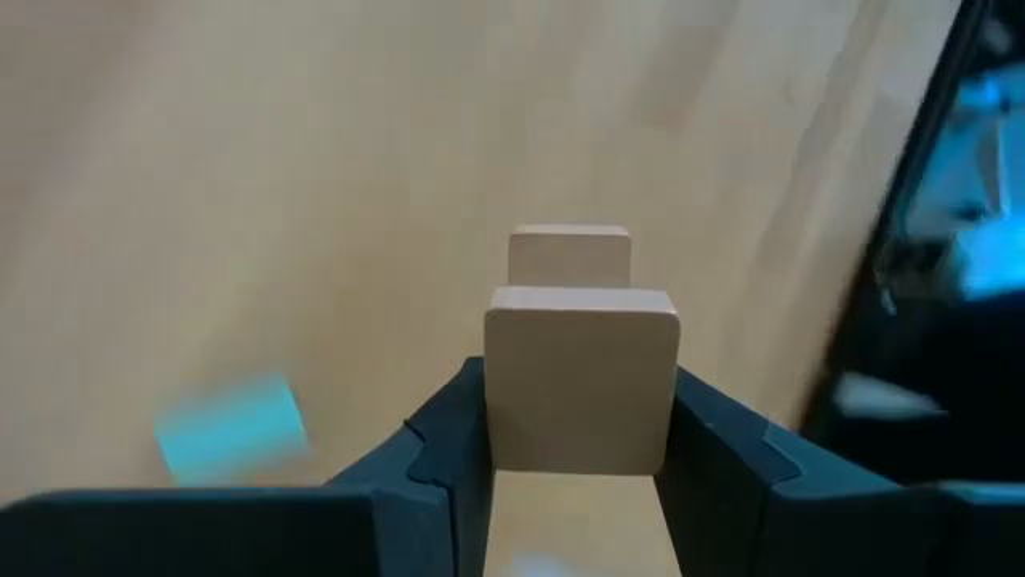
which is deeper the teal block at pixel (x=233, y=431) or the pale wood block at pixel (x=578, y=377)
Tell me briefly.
I'd go with the teal block.
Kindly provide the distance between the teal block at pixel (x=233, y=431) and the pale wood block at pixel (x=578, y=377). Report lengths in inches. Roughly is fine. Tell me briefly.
Roughly 10 inches.
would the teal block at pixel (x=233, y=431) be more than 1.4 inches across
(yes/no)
yes
